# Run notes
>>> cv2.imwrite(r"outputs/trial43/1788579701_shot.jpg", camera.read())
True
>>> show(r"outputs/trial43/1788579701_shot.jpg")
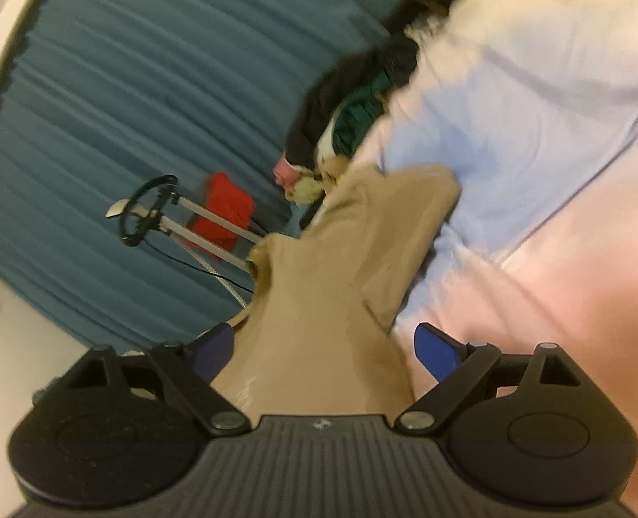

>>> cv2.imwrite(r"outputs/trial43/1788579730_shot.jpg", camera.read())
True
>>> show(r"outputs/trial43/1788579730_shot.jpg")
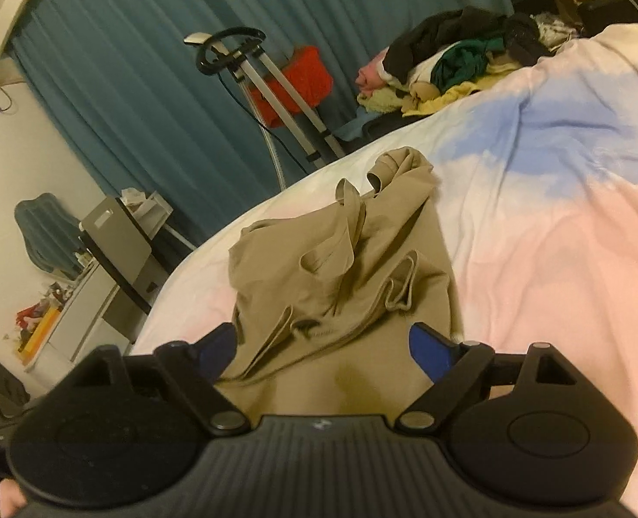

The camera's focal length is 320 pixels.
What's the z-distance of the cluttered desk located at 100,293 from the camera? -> around 111.4 centimeters
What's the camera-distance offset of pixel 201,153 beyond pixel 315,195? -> around 108.4 centimeters
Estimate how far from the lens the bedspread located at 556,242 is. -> around 20.9 centimeters
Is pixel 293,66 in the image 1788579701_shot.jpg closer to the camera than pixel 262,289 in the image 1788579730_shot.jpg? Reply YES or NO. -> NO
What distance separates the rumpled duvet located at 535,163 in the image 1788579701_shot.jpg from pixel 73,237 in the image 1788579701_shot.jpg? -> around 199.1 centimeters
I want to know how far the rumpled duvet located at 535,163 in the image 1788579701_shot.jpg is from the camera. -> around 18.1 centimeters
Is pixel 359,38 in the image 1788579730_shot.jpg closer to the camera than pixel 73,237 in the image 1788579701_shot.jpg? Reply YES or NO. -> YES
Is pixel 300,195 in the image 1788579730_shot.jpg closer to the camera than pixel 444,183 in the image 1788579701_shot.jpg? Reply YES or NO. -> NO
